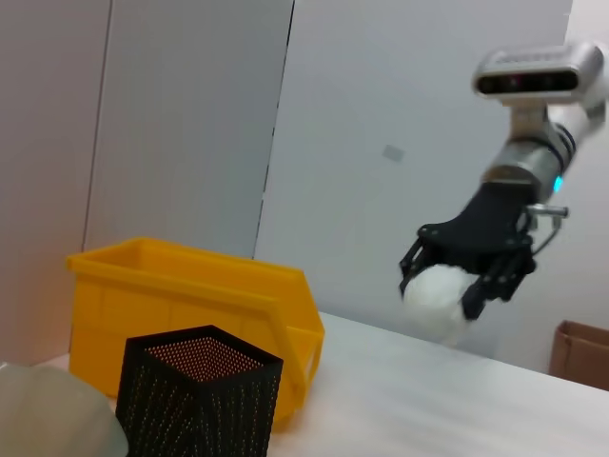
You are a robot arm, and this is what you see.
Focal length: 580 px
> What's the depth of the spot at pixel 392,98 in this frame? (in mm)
Roughly 857 mm
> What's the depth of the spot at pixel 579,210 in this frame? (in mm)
Roughly 2346 mm
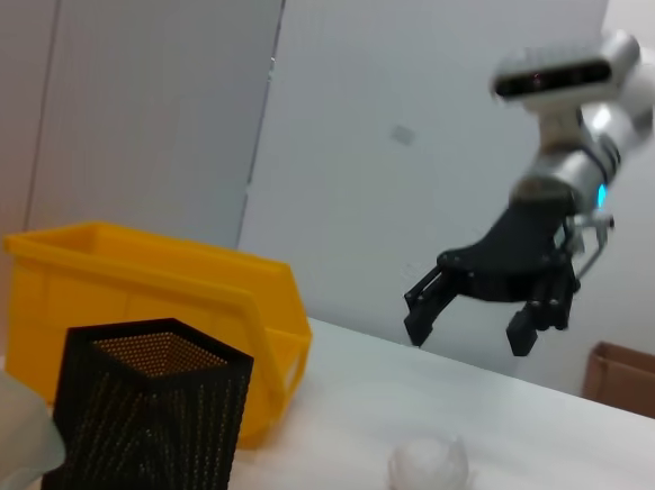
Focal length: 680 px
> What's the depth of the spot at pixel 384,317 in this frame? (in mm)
Roughly 892 mm
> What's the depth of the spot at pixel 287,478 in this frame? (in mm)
Roughly 473 mm
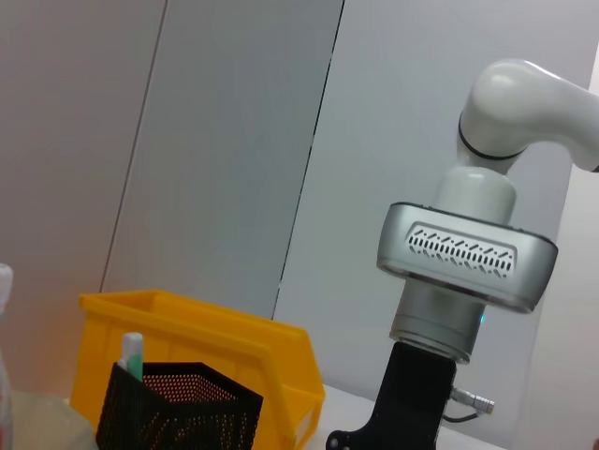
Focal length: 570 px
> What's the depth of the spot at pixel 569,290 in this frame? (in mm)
Roughly 2263 mm
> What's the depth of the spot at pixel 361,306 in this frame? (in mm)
Roughly 889 mm
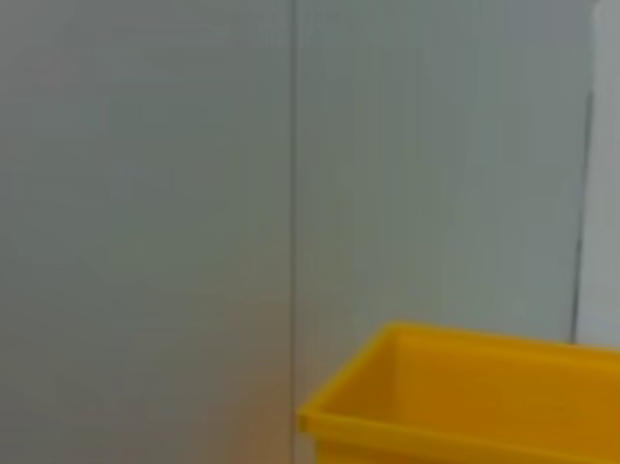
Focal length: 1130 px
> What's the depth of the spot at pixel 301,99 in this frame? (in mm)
Roughly 543 mm
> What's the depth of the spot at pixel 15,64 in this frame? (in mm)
Roughly 386 mm
